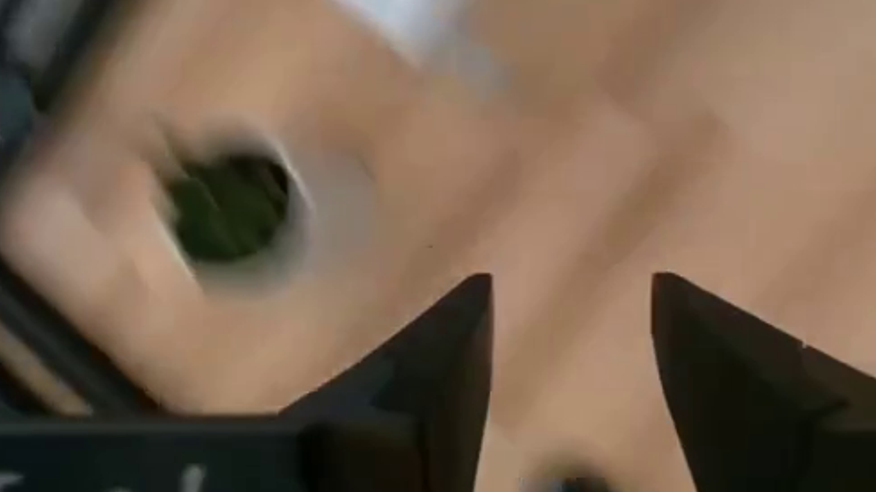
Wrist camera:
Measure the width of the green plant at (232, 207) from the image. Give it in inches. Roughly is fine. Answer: approximately 2in
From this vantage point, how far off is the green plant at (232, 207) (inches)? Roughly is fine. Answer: approximately 10in
